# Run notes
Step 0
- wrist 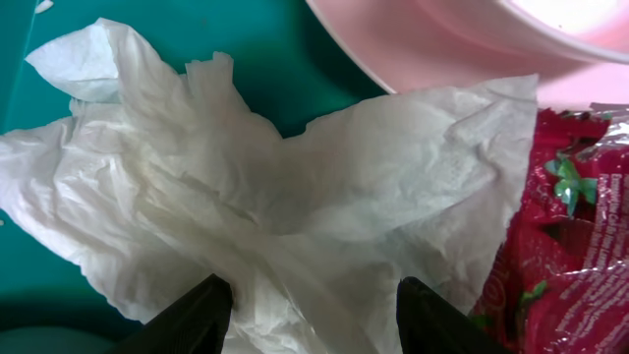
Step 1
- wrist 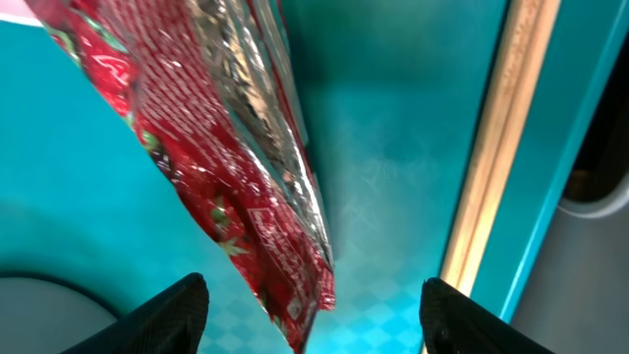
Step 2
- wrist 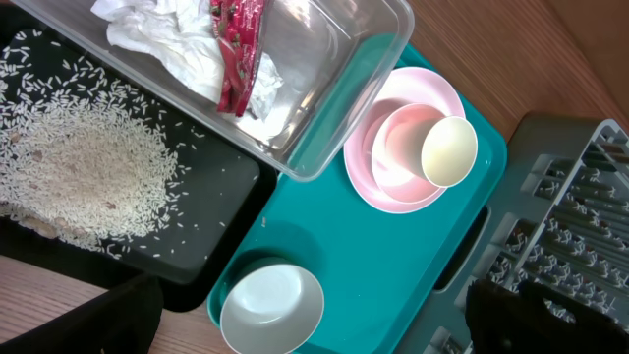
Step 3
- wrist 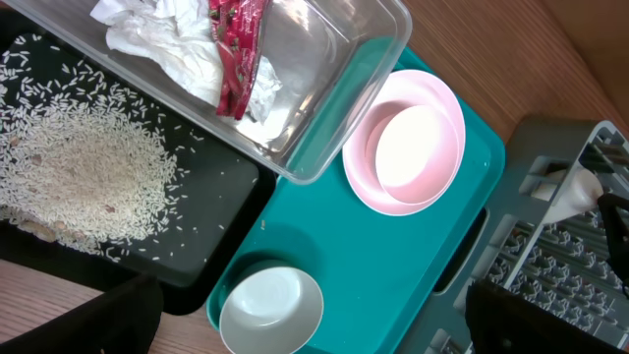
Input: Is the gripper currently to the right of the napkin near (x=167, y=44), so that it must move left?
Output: Yes.
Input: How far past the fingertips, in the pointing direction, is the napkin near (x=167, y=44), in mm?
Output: Roughly 230 millimeters.
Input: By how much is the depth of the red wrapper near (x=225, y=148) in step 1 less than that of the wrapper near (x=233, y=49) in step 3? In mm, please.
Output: 204 millimeters.
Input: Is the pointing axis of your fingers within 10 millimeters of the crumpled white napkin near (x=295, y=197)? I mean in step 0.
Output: No.
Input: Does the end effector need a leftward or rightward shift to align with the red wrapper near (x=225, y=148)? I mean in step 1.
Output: Left.
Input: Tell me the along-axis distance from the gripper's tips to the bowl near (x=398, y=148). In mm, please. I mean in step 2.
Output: Roughly 276 millimeters.
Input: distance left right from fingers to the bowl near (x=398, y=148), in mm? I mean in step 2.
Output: 96 millimeters to the right.
